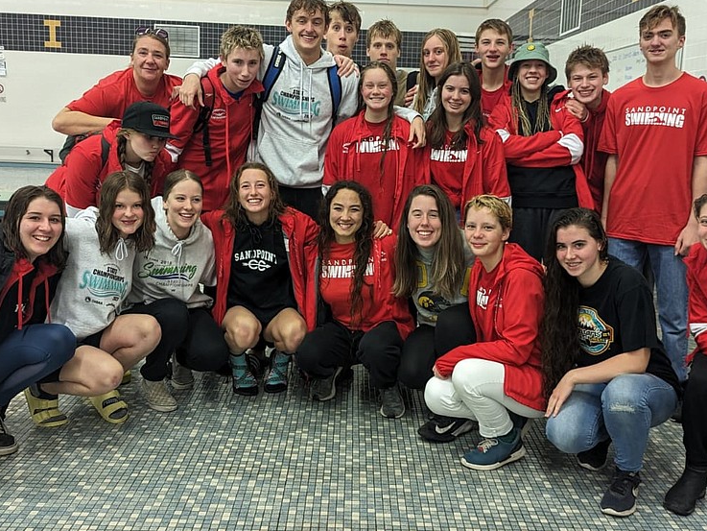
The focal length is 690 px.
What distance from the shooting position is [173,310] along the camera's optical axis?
9.52 feet

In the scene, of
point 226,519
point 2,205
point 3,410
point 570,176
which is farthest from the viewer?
point 2,205

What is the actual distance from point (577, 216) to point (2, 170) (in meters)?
9.66

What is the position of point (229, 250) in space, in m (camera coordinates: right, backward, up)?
(-0.54, -3.06, 0.07)

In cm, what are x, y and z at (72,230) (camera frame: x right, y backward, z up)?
(-105, -265, 13)

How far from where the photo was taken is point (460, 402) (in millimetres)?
2510

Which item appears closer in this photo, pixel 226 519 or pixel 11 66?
pixel 226 519

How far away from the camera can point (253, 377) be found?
3174 mm

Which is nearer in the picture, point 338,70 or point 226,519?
point 226,519

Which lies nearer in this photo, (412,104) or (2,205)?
(412,104)

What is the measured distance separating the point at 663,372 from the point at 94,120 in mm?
2745

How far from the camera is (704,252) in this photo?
2.38 m

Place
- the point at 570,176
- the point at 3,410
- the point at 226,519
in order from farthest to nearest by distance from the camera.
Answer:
the point at 570,176, the point at 3,410, the point at 226,519

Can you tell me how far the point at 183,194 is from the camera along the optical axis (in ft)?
9.22

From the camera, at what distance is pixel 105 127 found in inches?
130

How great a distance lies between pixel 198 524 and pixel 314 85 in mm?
2101

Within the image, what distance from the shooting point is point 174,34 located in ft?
32.7

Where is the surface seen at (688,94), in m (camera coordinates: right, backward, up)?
(1.44, -2.89, 0.73)

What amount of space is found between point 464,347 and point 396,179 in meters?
0.99

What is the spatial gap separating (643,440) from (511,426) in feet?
1.50

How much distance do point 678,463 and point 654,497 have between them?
1.04 ft

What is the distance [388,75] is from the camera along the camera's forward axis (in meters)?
3.12

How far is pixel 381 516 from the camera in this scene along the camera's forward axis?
2.15m
